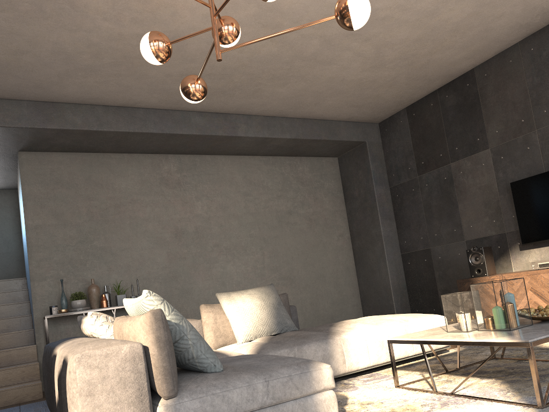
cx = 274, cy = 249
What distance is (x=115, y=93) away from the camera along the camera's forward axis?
506cm

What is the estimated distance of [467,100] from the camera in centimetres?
587

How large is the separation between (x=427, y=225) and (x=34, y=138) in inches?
198

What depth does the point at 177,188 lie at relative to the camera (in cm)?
635

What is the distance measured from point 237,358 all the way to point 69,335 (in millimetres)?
3716

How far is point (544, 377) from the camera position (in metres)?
2.62

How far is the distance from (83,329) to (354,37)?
3.67m

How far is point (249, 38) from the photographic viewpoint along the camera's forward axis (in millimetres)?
4380

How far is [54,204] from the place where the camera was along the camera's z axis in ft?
18.4

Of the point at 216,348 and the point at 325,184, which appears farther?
the point at 325,184

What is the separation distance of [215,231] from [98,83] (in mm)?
2426

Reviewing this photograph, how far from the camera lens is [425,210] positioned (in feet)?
21.6

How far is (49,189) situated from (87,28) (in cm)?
233

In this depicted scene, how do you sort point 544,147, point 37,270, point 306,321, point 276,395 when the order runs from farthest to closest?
point 306,321 → point 37,270 → point 544,147 → point 276,395

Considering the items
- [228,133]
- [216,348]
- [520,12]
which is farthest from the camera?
[228,133]

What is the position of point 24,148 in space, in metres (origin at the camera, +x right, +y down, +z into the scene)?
(-2.87, -1.16, 5.45)

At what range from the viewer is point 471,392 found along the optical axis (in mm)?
2514

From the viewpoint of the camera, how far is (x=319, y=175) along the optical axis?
24.7 feet

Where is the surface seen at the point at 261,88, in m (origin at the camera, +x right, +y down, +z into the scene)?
(-0.15, -1.86, 5.48)

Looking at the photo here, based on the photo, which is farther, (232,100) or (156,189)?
(156,189)

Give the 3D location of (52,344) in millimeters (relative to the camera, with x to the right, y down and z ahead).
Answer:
(-1401, 601, 2991)

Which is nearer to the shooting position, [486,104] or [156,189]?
[486,104]

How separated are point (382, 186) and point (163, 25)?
4.14 meters
